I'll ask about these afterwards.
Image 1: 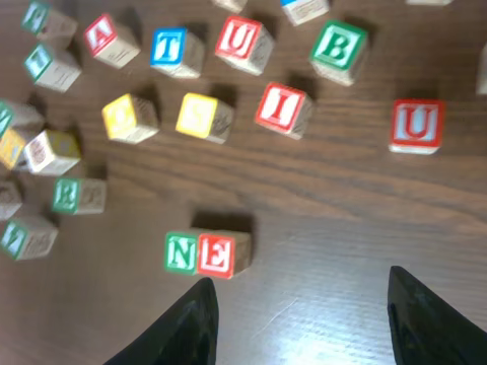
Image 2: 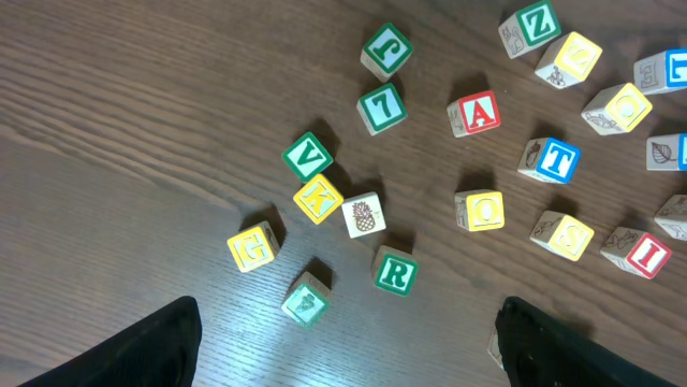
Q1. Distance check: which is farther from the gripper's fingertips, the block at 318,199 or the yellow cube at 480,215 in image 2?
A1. The yellow cube.

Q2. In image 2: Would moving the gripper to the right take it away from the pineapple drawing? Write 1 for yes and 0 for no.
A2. 0

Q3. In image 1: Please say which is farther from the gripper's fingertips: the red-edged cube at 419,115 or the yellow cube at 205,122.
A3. The yellow cube.

